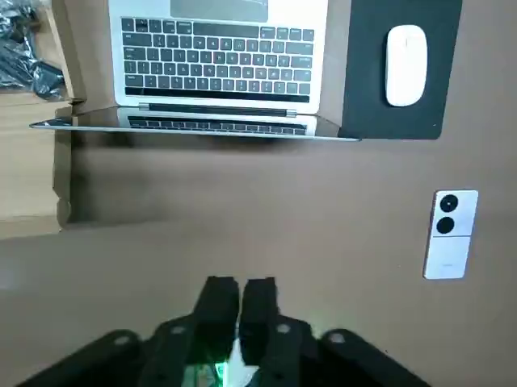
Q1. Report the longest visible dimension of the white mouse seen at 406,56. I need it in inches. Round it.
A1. 4

